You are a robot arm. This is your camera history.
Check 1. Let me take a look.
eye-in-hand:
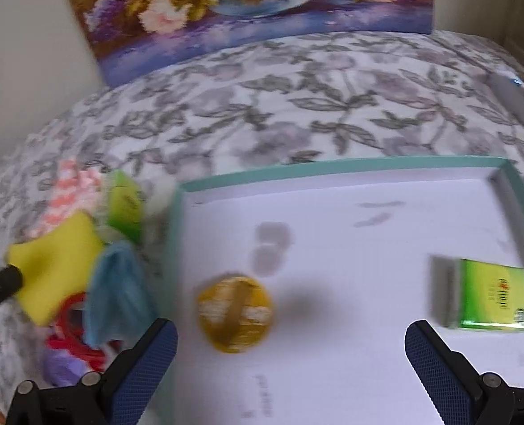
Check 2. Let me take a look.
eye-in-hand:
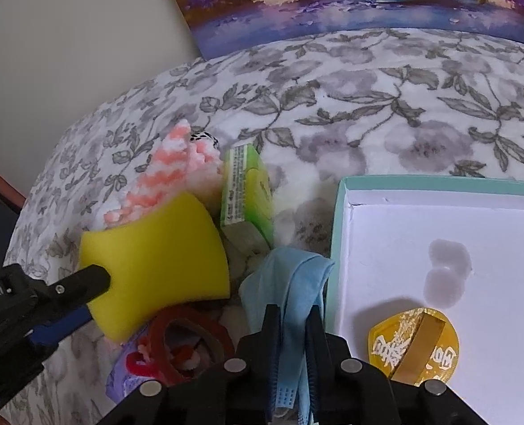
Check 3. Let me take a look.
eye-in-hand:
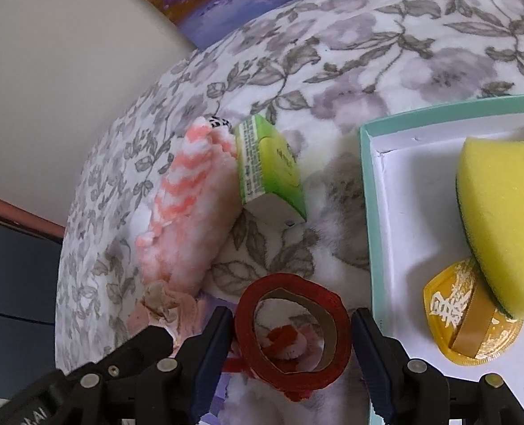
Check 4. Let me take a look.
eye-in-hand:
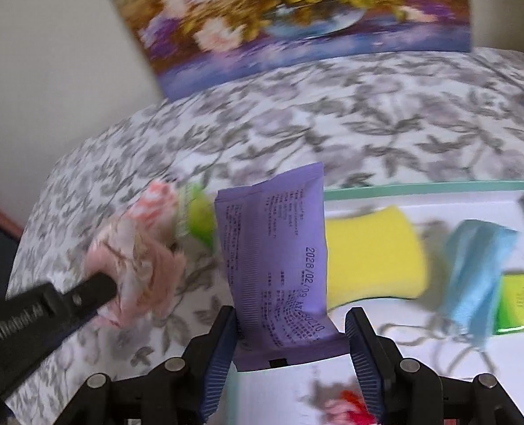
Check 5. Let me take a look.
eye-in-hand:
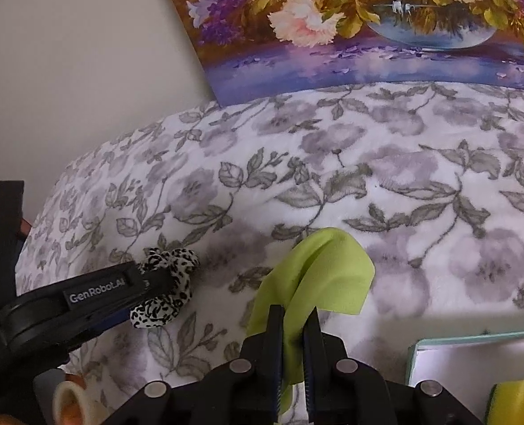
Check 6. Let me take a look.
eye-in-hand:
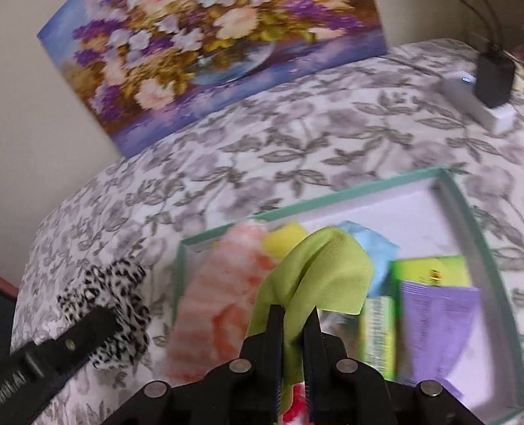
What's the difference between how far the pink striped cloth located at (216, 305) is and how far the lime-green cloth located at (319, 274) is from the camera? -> 9.0 centimeters
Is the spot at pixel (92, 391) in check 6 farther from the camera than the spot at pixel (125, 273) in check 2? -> yes
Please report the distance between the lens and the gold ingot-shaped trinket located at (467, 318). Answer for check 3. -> 8.5 centimeters
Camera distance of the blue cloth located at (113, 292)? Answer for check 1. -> 15.8 centimeters
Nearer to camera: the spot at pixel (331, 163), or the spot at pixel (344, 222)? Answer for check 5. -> the spot at pixel (344, 222)
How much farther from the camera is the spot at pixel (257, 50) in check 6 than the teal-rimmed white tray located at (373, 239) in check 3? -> 30.7 centimeters
